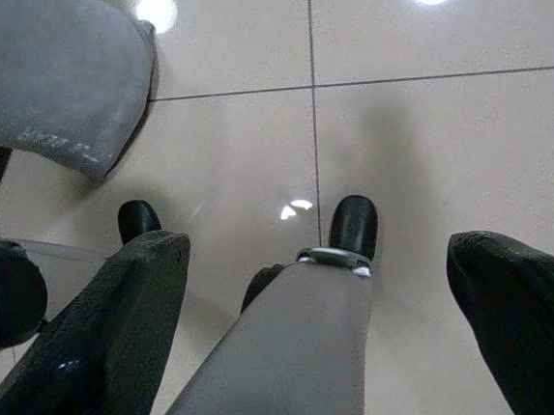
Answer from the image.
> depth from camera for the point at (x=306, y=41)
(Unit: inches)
23.6 in
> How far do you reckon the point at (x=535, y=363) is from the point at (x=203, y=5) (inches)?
26.0 in
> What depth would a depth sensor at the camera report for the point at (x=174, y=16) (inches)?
24.4 in
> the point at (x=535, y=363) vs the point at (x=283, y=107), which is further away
the point at (x=283, y=107)
